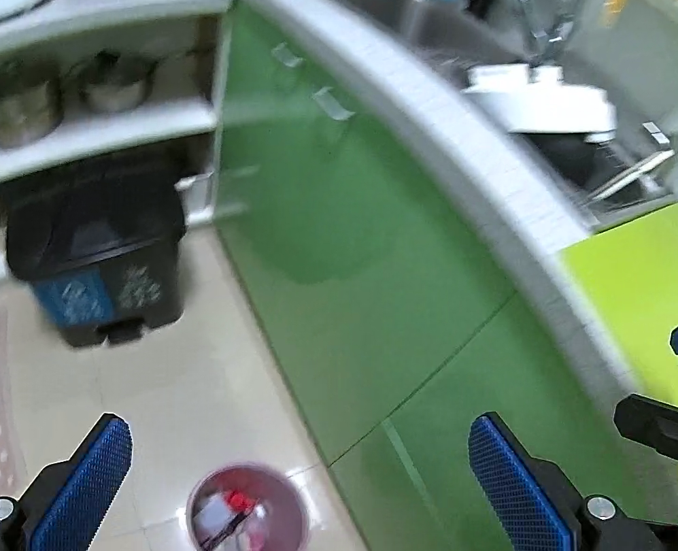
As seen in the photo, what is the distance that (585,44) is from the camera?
0.629 metres

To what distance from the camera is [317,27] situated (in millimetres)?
476

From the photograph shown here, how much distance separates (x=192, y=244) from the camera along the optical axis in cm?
124.3

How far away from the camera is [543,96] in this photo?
427mm

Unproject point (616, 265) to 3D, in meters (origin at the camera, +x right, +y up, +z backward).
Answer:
(0.252, 0.013, -0.319)

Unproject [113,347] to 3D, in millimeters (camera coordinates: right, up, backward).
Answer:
(-591, -186, -975)

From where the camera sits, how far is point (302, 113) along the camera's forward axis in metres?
0.588

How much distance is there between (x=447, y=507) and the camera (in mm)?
504

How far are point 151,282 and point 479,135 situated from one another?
773mm

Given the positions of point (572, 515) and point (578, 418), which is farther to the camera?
point (578, 418)

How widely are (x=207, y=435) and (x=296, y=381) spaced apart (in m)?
0.256

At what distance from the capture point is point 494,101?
1.506ft

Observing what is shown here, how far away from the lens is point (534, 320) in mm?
323

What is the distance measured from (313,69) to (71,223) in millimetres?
588

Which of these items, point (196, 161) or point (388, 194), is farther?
point (196, 161)

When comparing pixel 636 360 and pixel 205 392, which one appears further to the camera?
pixel 205 392

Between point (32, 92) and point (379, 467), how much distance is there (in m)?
1.091
